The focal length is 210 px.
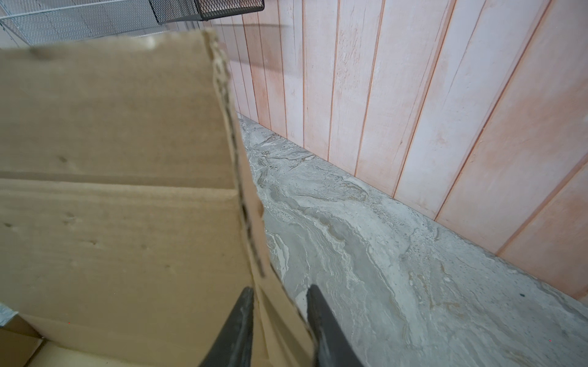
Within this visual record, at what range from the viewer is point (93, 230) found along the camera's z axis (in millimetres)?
109

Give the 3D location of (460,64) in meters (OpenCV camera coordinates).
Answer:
(0.191, -0.113, 0.216)

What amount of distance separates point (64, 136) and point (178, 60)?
58 millimetres

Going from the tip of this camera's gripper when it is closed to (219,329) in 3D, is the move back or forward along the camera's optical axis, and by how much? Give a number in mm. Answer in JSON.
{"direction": "forward", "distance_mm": 51}

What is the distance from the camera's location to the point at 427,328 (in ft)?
0.70

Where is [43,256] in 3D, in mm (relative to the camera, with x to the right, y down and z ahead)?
(-149, 46, 130)

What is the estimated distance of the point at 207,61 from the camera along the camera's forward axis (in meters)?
0.06

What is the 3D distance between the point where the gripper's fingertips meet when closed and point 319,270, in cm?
19.7

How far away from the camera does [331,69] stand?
0.35 metres

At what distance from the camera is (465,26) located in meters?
0.20

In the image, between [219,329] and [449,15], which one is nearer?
[219,329]

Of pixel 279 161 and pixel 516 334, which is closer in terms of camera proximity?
pixel 516 334

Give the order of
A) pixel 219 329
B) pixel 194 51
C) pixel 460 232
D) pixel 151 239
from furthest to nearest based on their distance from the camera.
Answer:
pixel 460 232
pixel 219 329
pixel 151 239
pixel 194 51

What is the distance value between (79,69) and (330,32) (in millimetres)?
343

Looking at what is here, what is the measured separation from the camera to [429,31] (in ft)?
0.74

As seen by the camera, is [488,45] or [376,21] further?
[376,21]

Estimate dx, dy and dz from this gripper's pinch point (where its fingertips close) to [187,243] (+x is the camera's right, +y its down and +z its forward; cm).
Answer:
(-4.6, -2.0, 1.1)

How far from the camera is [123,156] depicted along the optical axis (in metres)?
0.08

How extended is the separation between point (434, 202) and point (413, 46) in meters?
0.20

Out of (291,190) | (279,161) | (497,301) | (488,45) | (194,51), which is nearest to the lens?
(194,51)

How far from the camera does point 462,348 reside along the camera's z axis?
199 mm

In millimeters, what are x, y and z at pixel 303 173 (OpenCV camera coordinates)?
(49, -12, 419)

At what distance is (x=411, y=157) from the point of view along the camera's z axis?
0.976 feet

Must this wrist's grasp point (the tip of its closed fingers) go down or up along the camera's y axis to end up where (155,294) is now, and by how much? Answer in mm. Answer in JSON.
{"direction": "down", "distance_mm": 21}

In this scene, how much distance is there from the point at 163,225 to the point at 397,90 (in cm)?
30.8

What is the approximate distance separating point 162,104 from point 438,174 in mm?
329

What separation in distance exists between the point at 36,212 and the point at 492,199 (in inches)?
15.76
